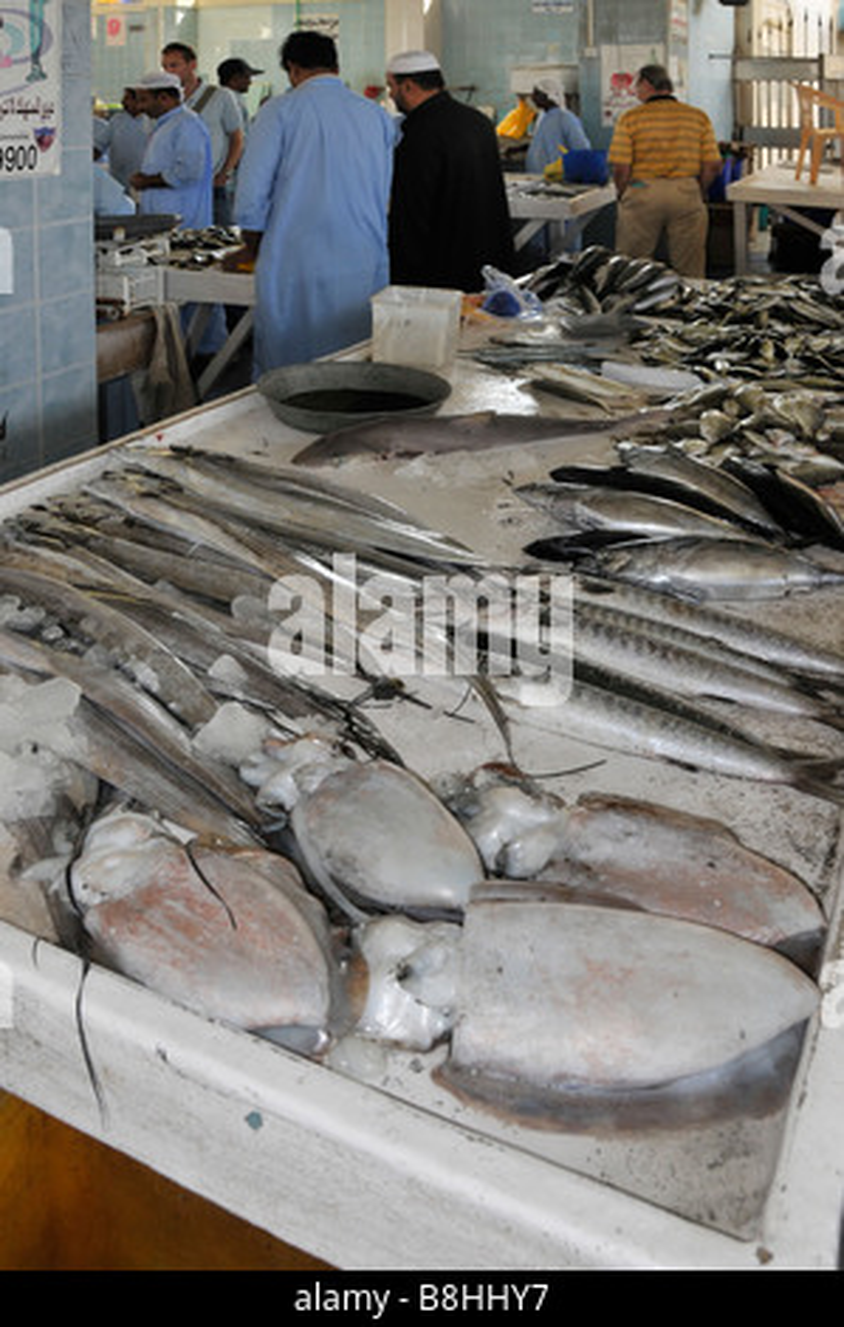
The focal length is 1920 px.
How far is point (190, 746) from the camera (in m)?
2.988
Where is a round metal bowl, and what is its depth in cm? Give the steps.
Position in the image: (351, 393)
Edges: (263, 393), (450, 391)
Apparent span = sqrt((450 - 263)^2 + (393 - 391)^2) = 187 px
Actual span ≈ 41.9 cm
Distance from the camera = focal length * actual span / apparent span = 1920 * 41.9 / 187 = 430.2 cm
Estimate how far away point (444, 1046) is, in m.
2.724
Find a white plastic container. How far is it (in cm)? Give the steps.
Position in the image: (416, 326)
Edges: (374, 323), (458, 328)
Apparent span = sqrt((458 - 374)^2 + (328 - 323)^2) = 84 px
Actual span ≈ 20.6 cm
Distance from the camera = focal length * actual span / apparent span = 1920 * 20.6 / 84 = 470.9 cm
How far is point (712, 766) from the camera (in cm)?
306.7
